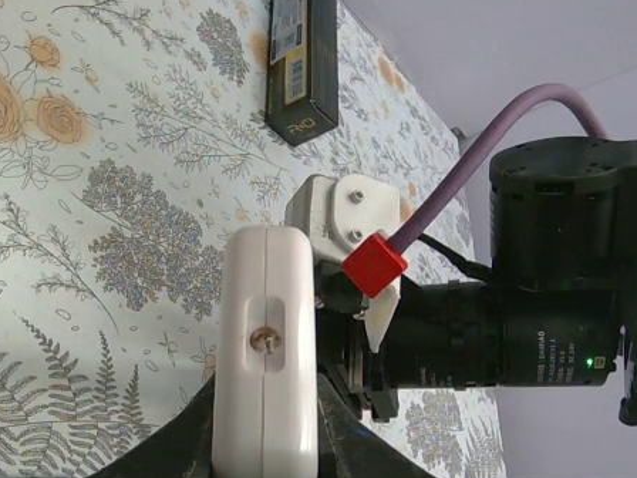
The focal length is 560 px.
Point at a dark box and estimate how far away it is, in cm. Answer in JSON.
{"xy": [302, 103], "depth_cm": 44.7}
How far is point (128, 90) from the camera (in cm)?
35.0
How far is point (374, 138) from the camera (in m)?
0.646
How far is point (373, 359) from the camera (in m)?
0.270
